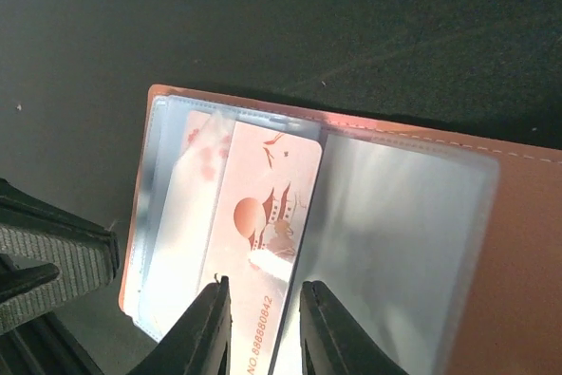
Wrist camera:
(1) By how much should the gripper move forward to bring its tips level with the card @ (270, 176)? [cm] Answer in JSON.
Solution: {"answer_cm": 2.8}
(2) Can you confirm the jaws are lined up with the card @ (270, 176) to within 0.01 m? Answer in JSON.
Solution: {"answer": false}
